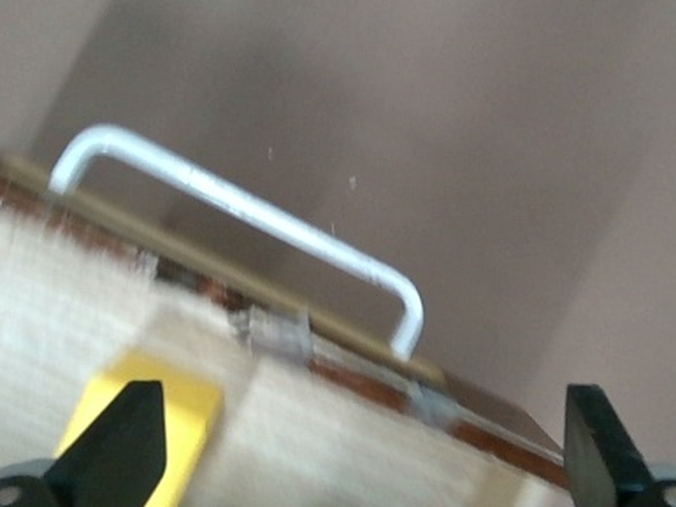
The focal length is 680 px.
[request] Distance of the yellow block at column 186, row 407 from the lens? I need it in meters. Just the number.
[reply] 0.289
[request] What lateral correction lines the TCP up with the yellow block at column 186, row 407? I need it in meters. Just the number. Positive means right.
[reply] -0.084
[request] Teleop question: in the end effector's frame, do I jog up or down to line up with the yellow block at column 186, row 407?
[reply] down
